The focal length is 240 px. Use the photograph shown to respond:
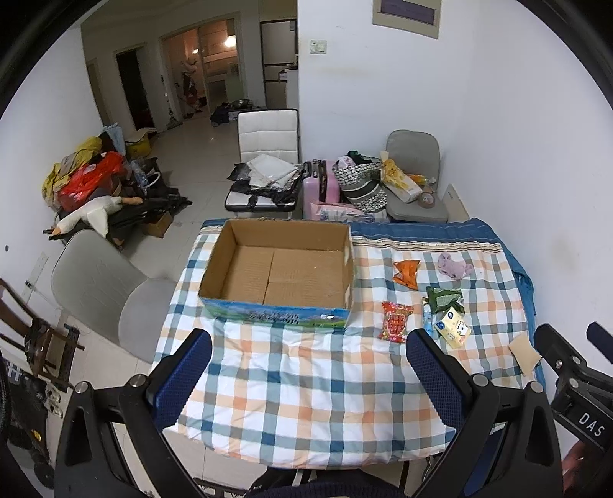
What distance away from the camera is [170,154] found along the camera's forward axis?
8.701 feet

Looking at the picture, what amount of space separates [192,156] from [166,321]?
2.746 meters

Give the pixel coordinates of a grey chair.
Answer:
[96,284]

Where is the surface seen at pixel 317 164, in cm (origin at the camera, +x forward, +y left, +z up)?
(138.7, -5.4, 60.0)

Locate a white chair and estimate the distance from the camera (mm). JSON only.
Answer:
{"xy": [268, 134], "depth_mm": 1320}

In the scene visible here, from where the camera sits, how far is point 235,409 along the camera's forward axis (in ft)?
1.335

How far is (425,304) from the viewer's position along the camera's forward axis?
21.99 inches

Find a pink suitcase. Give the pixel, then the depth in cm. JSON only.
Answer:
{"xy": [320, 184], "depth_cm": 131.1}

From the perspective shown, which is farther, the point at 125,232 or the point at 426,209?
the point at 125,232

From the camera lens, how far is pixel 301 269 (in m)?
0.634

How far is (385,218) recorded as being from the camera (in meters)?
1.332

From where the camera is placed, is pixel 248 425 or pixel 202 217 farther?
pixel 202 217

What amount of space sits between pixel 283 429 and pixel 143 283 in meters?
0.966

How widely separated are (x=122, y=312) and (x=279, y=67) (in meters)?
3.873

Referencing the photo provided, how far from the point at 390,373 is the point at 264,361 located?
0.282 m

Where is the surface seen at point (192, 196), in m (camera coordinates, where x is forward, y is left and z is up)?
(2.017, 1.123, 0.620)

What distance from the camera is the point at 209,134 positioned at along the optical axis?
2966mm

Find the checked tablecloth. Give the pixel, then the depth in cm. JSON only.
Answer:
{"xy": [307, 383], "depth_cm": 44.7}

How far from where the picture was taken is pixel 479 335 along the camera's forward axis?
0.511m

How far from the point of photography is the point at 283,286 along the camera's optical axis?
602 mm

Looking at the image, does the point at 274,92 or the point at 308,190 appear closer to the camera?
the point at 308,190
